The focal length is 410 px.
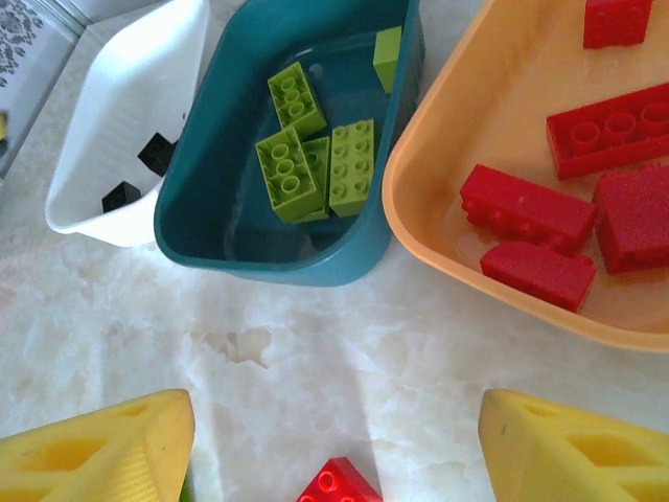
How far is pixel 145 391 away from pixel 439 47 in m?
0.350

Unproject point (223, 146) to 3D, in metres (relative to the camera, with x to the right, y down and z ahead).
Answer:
(-0.089, -0.087, 0.329)

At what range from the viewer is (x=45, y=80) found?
0.670 m

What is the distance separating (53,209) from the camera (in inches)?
14.06

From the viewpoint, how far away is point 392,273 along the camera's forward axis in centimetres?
26.4

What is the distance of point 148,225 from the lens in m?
0.332

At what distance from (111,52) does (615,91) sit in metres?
0.463

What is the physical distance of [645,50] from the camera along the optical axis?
24.1 cm

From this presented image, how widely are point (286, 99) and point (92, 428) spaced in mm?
303

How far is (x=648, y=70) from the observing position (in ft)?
0.774

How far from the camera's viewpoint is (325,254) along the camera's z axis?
210 millimetres

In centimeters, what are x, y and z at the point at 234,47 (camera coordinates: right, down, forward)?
(-8.2, -17.1, 33.6)

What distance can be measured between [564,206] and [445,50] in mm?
177

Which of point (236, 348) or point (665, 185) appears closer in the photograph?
point (665, 185)

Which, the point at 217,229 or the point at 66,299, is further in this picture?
the point at 66,299

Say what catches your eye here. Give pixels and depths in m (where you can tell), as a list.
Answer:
- loose red lego (337, 484): 0.208 m
- teal tub (272, 256)
- orange tub (470, 115): 0.249 m

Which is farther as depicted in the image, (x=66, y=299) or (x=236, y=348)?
(x=66, y=299)

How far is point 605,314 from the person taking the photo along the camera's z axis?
0.201 meters
